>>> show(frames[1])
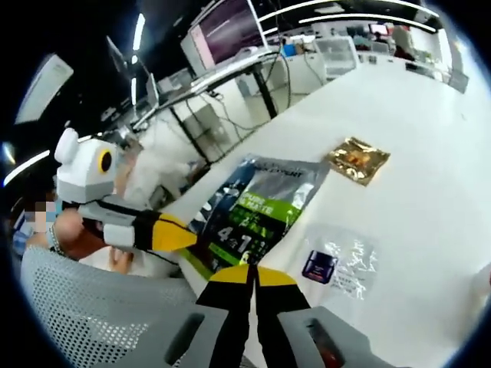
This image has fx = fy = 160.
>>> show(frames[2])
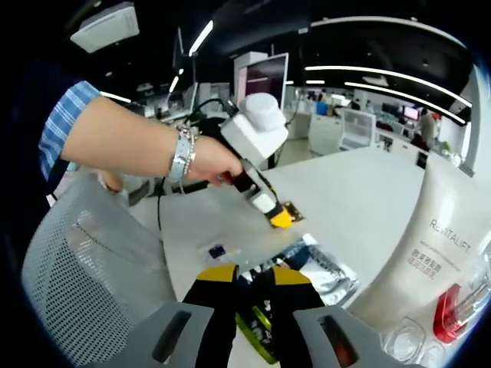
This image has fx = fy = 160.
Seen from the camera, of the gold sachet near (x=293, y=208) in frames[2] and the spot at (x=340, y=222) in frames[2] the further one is the gold sachet near (x=293, y=208) in frames[2].
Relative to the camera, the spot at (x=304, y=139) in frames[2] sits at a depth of 144.5 inches.
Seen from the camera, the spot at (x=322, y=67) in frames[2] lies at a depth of 139.2 inches.
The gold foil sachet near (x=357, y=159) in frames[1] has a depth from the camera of 6.0 inches.
